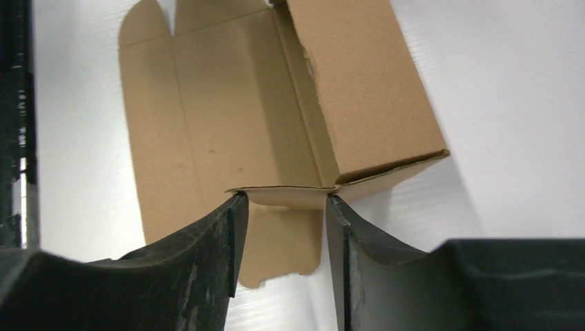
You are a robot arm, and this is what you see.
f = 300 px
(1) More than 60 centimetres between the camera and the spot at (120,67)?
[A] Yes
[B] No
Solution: B
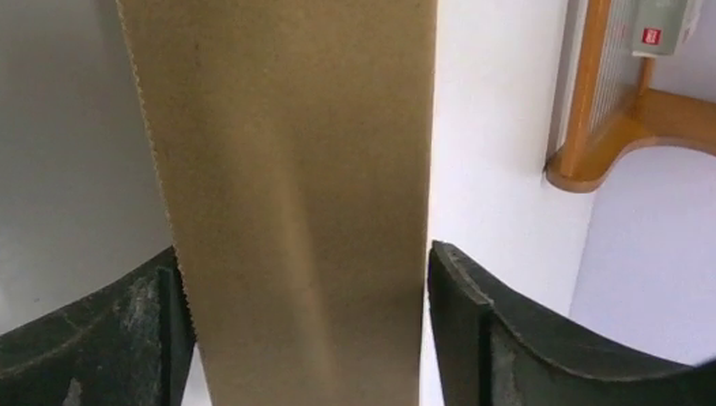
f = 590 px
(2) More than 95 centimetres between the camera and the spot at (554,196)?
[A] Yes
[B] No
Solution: B
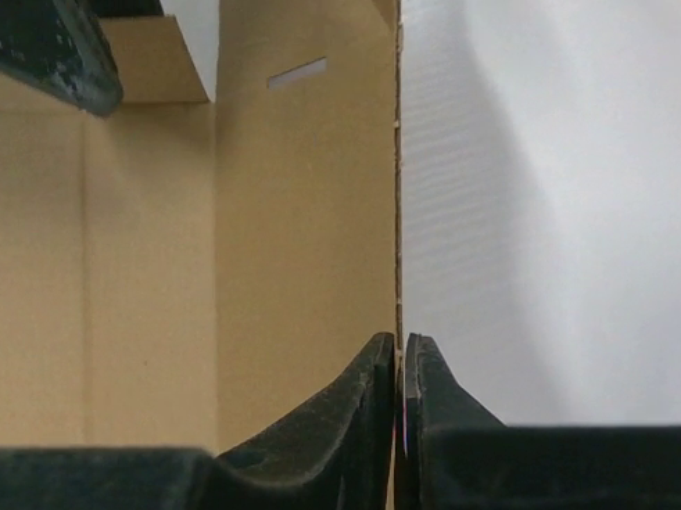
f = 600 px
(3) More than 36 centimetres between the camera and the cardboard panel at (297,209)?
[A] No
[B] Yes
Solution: A
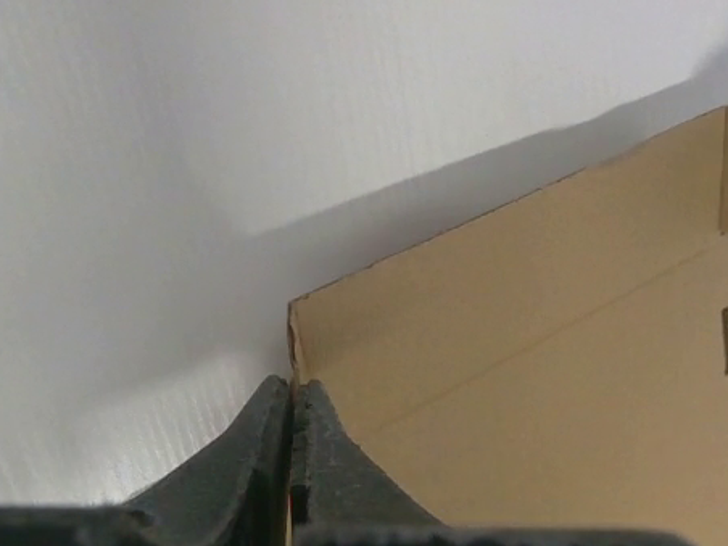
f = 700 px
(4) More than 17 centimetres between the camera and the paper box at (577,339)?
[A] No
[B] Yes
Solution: B
